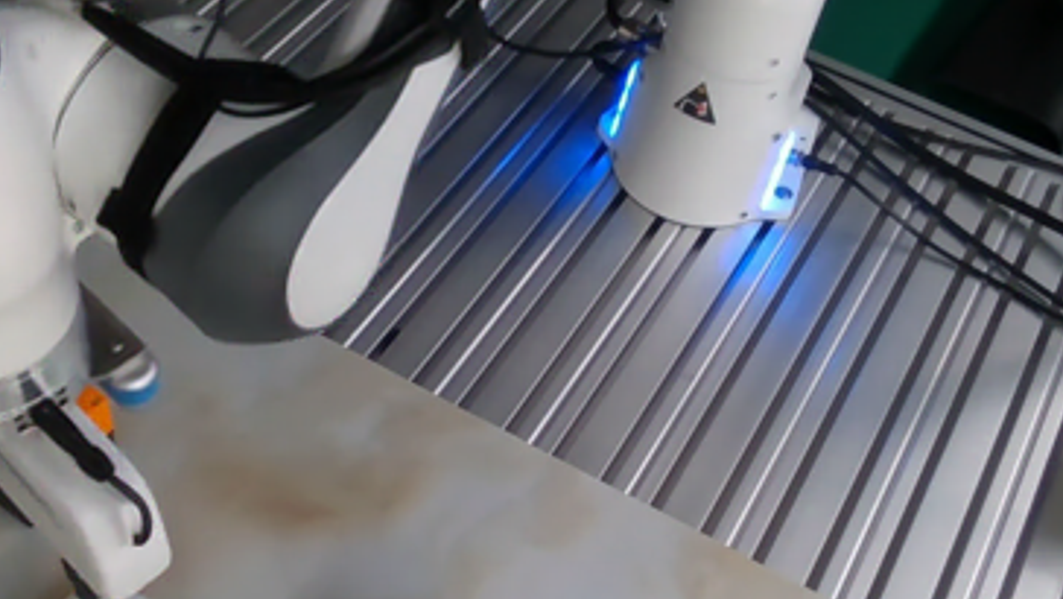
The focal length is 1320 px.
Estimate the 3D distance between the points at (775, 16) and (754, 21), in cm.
1.5
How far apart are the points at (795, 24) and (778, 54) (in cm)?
2.6
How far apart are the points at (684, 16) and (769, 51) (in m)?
0.070
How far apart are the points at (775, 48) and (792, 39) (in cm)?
1.5
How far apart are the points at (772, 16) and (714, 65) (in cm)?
6.2
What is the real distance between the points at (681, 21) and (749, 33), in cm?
5.9
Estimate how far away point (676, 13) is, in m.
1.026
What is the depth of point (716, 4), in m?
0.978
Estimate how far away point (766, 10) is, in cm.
96.7
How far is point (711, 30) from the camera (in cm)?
99.6
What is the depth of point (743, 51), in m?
0.997
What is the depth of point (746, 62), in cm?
100.6
